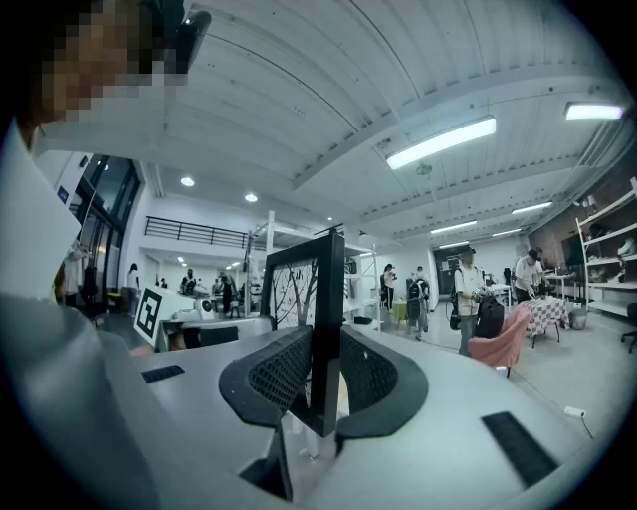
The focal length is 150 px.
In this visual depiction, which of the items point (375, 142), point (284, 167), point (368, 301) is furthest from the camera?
point (368, 301)

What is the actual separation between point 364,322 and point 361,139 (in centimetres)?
260.2

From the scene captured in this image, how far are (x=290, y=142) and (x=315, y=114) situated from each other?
1.589ft

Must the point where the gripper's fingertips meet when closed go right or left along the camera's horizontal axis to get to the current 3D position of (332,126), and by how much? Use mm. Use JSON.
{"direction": "right", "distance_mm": 99}

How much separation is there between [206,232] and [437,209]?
8438mm

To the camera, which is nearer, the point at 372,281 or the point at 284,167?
the point at 284,167

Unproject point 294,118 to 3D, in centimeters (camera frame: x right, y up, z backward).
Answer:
(-31.5, 141.3, -123.5)

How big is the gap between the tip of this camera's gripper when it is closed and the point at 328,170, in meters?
1.999

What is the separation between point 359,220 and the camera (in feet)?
11.526

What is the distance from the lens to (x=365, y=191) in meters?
2.613

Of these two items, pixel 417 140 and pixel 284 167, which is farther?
pixel 284 167

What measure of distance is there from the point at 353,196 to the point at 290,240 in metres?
1.706

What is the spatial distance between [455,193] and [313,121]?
2.674 meters

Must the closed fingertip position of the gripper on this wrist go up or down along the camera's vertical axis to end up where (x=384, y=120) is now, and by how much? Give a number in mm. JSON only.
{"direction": "up", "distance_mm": 1397}

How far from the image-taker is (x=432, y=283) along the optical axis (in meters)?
5.051

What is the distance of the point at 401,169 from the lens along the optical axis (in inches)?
78.08

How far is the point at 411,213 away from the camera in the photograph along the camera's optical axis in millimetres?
3463

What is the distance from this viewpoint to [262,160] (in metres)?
1.795

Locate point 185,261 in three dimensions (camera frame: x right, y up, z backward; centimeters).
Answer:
(-573.7, -29.7, -494.0)

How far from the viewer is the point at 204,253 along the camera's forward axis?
18.045 feet

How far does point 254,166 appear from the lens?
6.185ft

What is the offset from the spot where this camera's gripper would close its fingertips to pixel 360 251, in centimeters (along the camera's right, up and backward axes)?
(60.0, 9.8, -231.2)

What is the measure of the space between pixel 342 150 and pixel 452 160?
5.572 ft

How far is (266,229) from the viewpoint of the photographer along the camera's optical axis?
4.635 ft

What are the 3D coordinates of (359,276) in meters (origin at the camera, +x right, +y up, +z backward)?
(0.510, -0.320, -2.133)

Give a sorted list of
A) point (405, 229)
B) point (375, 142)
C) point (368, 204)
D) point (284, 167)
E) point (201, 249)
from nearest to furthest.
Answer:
1. point (375, 142)
2. point (284, 167)
3. point (368, 204)
4. point (405, 229)
5. point (201, 249)

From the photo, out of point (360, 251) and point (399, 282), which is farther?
point (399, 282)
